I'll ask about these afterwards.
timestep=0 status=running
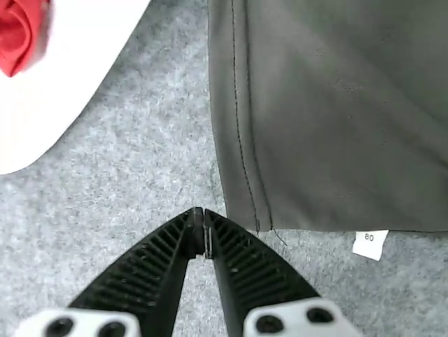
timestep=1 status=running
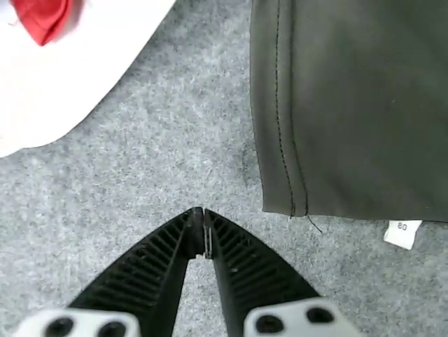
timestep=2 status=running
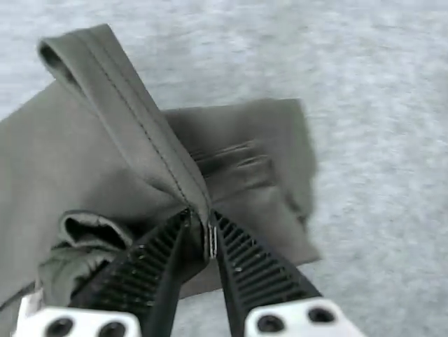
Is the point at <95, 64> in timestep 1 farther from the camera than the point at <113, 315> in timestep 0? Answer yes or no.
yes

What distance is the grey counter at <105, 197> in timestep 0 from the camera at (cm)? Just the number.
16.4

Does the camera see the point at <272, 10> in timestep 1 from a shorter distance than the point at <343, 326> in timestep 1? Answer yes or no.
no

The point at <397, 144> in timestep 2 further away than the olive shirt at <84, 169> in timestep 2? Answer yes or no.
yes

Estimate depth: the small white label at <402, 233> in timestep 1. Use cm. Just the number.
16.4

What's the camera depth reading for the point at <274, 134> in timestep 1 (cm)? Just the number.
15.1

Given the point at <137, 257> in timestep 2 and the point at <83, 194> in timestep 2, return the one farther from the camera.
point at <83, 194> in timestep 2

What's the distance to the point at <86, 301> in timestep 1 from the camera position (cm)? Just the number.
7.9

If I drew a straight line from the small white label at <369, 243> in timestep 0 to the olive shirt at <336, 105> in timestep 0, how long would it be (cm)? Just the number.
7.3

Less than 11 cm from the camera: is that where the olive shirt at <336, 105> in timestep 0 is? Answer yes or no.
no

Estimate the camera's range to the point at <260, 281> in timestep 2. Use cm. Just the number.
8.8

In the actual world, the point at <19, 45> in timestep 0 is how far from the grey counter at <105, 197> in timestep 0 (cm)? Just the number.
7.8

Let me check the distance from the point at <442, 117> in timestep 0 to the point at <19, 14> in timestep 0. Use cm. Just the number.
19.4

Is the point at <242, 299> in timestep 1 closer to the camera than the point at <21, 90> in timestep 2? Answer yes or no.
yes

